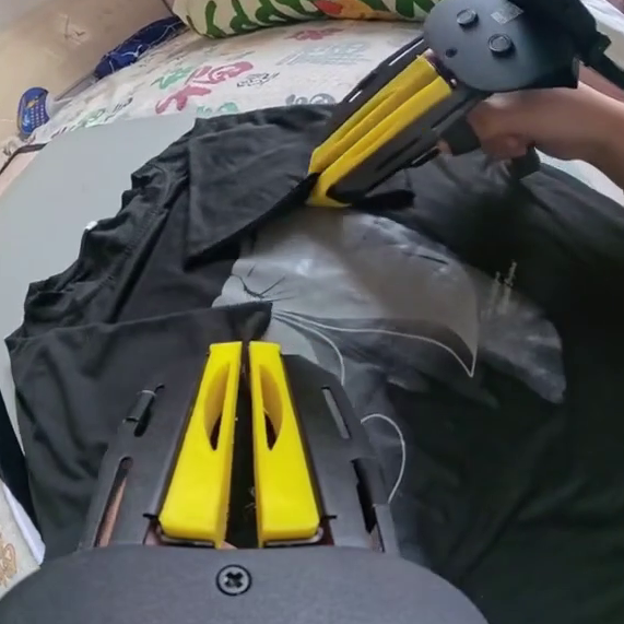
Depth comparison of pixel x=137, y=127 and pixel x=343, y=299: the farther is pixel x=137, y=127.
Pixel x=463, y=513 appears at a camera distance of 13.3 cm.
Between pixel x=392, y=376 and pixel x=329, y=268, the one more in the foreground is pixel x=392, y=376.
Of pixel x=457, y=342 and pixel x=137, y=222, the more distant from the viewpoint is pixel x=137, y=222.
In the real scene, pixel x=343, y=299 and pixel x=392, y=376 are separated by 6.2 cm, point to point.
